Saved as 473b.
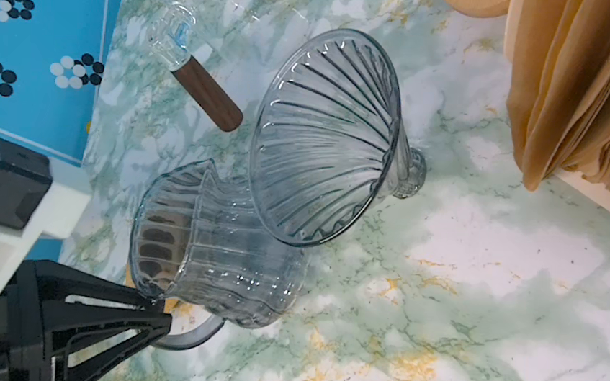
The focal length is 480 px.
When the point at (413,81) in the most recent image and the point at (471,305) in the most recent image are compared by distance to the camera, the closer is the point at (471,305) in the most recent image.
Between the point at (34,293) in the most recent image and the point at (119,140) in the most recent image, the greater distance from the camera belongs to the point at (119,140) in the most recent image.
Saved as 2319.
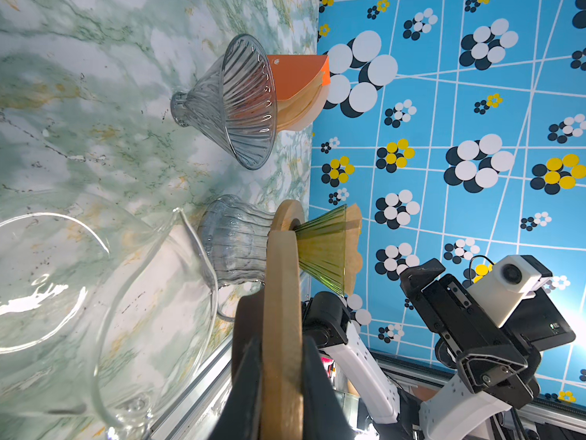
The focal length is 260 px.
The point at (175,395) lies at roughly 30.6 centimetres from the camera.
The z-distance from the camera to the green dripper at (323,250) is 27.1 centimetres.
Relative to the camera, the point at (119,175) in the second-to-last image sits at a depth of 64.5 centimetres.
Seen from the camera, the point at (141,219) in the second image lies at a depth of 23.0 centimetres.
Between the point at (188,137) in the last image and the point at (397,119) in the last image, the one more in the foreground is the point at (188,137) in the last image.
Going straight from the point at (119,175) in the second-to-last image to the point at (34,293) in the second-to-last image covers 34.4 centimetres.
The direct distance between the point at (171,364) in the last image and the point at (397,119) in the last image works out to 72.6 centimetres.
